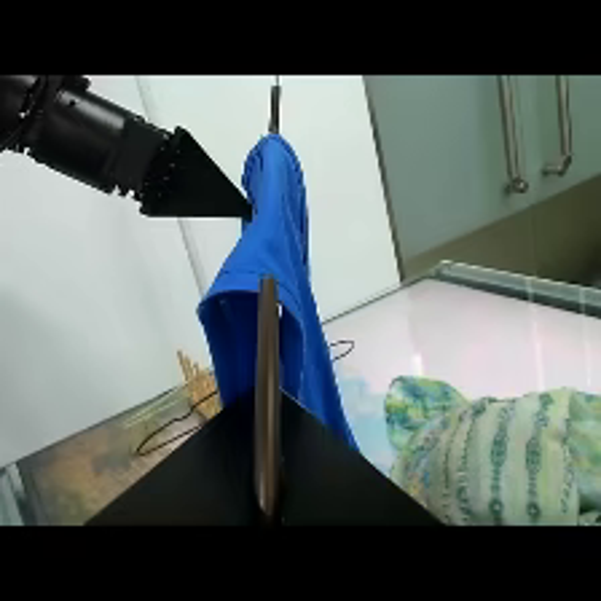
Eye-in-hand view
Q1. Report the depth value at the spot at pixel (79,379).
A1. 1.102 metres

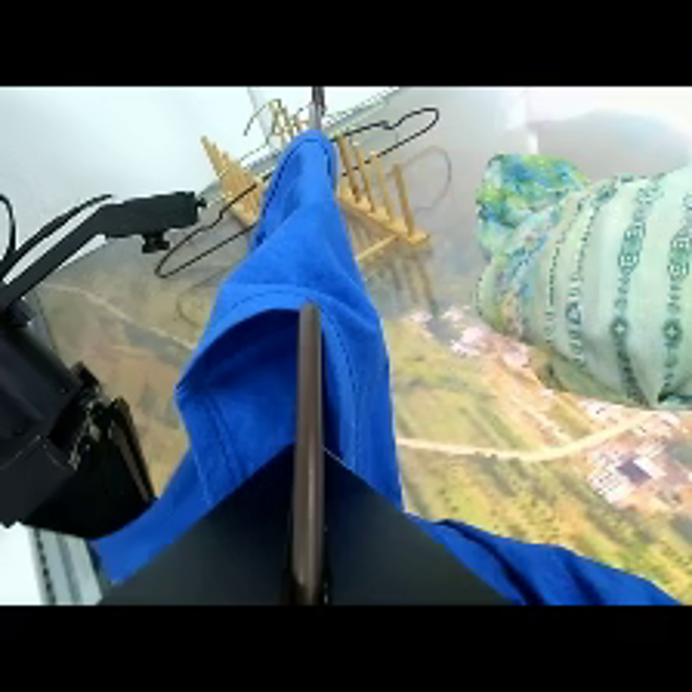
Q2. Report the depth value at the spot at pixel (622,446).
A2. 0.506 metres

